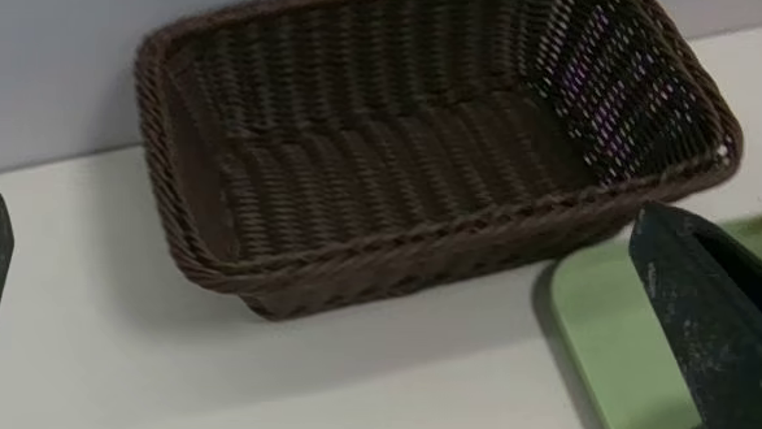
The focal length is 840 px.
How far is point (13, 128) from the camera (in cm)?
56.9
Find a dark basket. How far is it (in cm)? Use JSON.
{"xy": [430, 129], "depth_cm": 56.0}
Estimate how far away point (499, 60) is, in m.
0.562
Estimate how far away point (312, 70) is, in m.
0.536
